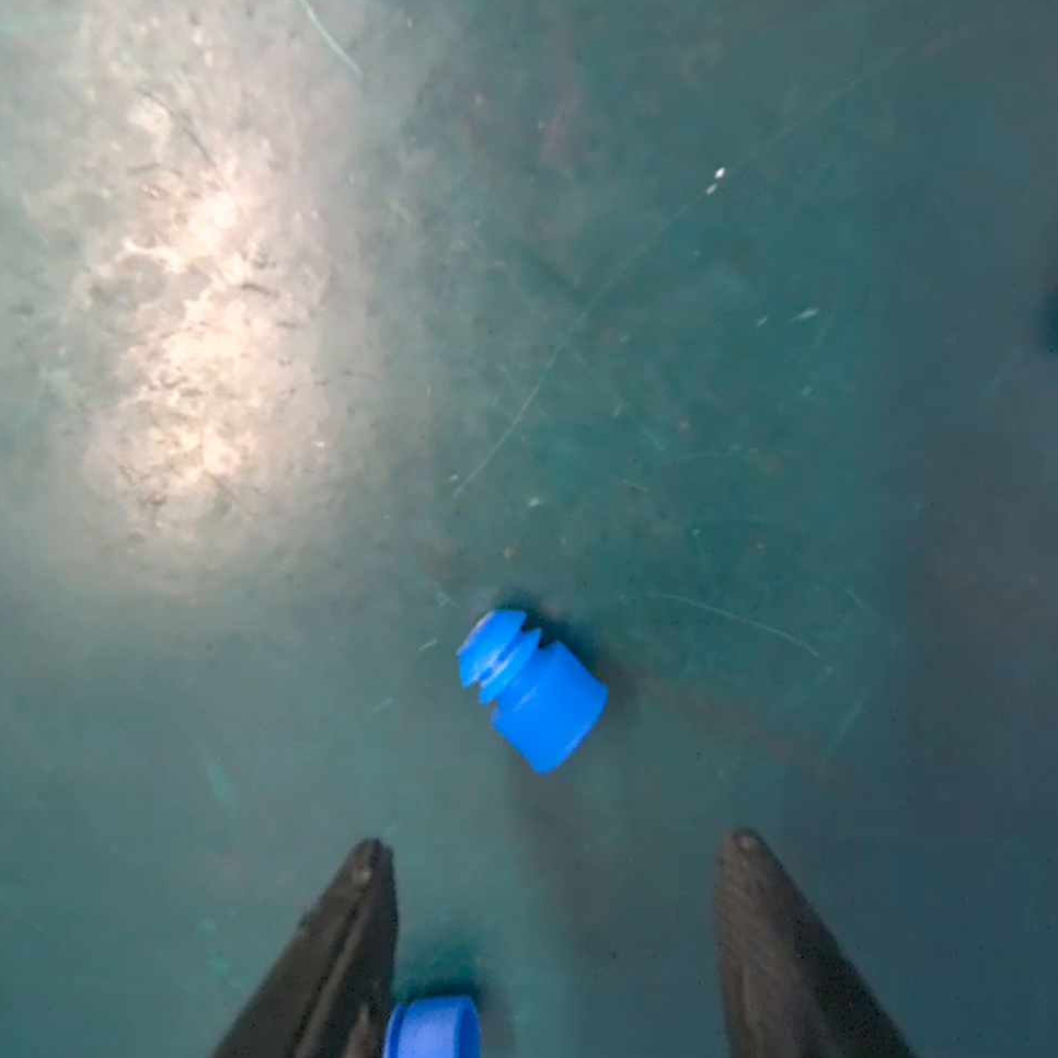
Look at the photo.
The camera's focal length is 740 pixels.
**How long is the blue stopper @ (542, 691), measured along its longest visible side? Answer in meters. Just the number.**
0.024

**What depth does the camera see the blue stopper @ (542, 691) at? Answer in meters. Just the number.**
0.116

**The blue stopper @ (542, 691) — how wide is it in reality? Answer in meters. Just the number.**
0.016

